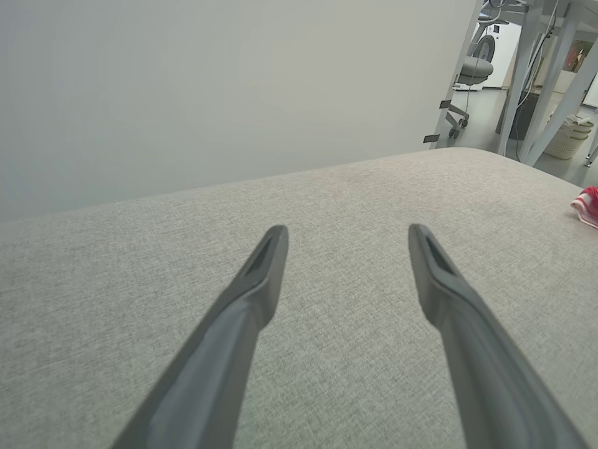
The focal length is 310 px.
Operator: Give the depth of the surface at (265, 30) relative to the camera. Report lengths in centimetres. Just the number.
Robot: 45.6
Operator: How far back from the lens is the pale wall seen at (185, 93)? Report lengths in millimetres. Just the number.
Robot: 458
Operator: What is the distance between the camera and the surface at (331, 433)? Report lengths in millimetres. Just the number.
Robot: 126
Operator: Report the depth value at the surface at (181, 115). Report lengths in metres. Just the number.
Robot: 0.472
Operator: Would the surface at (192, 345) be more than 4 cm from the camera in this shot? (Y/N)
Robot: Y.
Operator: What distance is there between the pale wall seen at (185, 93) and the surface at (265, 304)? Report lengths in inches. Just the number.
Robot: 18.0
